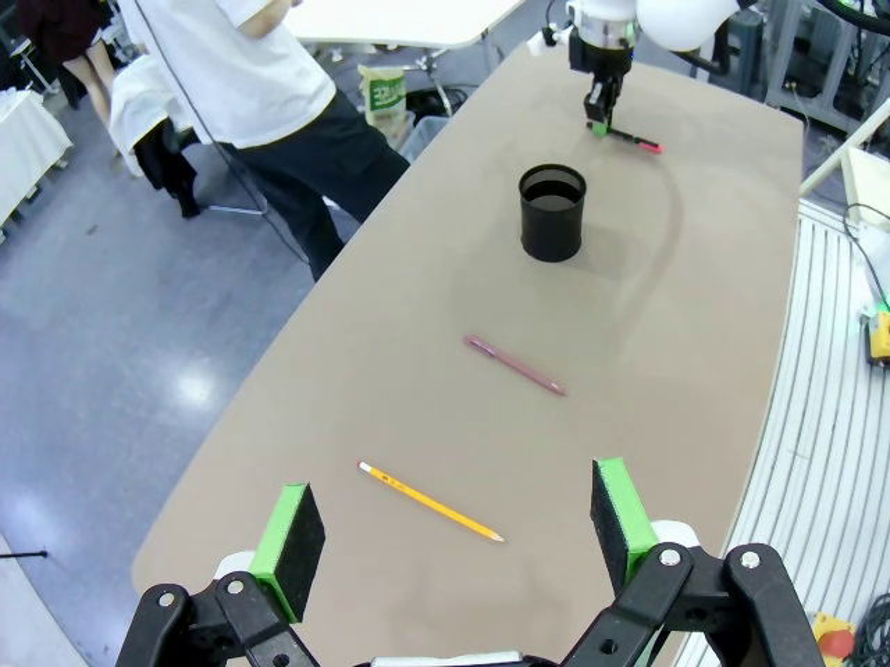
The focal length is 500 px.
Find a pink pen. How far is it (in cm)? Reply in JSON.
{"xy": [474, 341], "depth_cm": 60.8}
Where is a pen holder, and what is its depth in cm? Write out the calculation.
Location: (551, 188)
Edges: (552, 164), (552, 261)
Span in pixels = 261 - 164 = 97 px
Physical span ≈ 12.7 cm
Distance = focal length · physical span / span in pixels = 500 · 12.7 / 97 = 65.5 cm
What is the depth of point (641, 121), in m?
0.768
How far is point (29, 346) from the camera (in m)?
2.084
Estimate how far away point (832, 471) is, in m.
0.571
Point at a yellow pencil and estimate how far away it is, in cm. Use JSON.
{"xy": [371, 471], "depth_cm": 54.5}
